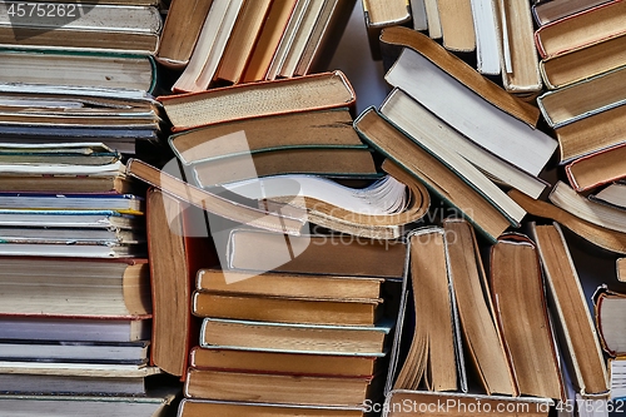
(1) dist the spot at 145,203 to the spot at 476,279? Use mm. Reply in plain English.
Solution: About 378 millimetres.
(2) If I'm looking through this camera, how far away is the spot at 476,279? Use mm. Reply in plain English.
Solution: About 933 millimetres.
(3) Give an estimate of the distance between the spot at 498,25 and the thick book @ 259,99. Use mm. Reply in plain English.
Solution: Looks like 263 millimetres.
